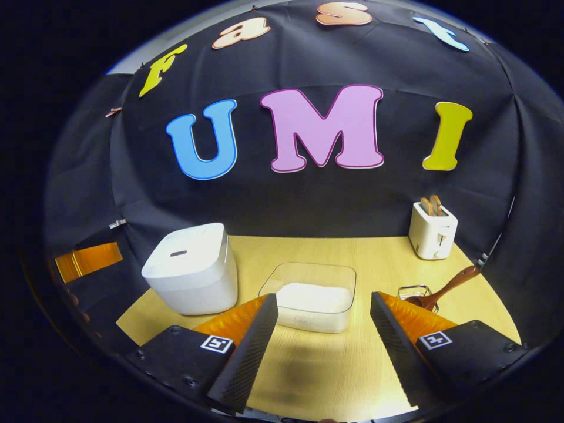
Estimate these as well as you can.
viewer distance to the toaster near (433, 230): 44.4 cm
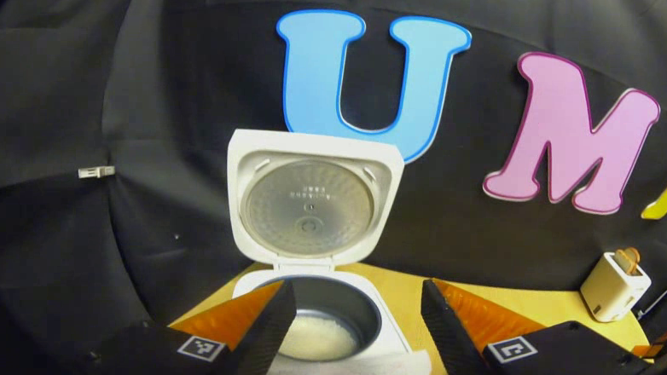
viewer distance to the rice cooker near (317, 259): 45.6 cm
